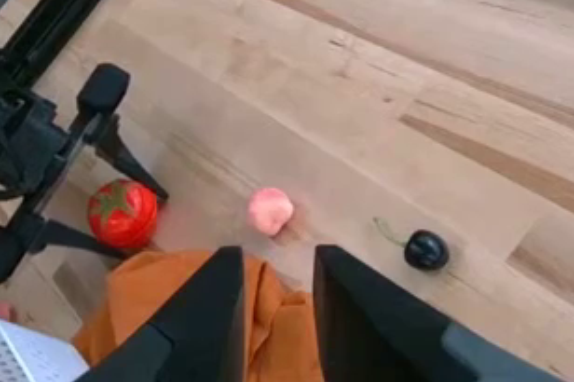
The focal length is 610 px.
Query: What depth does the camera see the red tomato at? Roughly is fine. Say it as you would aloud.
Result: Eighteen inches.
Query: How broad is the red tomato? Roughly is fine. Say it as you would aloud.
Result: Two inches.
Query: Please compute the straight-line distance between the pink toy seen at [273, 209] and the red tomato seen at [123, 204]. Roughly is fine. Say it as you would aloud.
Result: Five inches.
